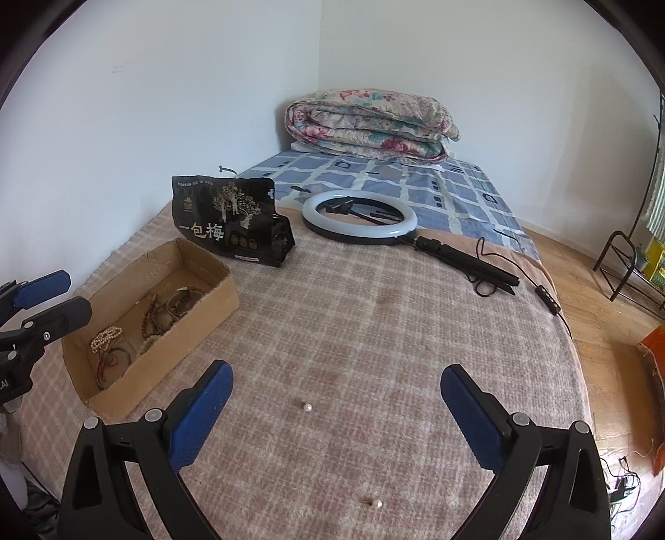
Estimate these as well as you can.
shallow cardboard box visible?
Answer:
Yes
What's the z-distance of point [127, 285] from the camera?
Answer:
It's 0.306 meters away.
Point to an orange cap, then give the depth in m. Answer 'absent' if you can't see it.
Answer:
absent
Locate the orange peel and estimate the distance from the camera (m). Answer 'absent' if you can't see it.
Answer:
absent
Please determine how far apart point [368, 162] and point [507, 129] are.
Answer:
Approximately 0.964 meters.
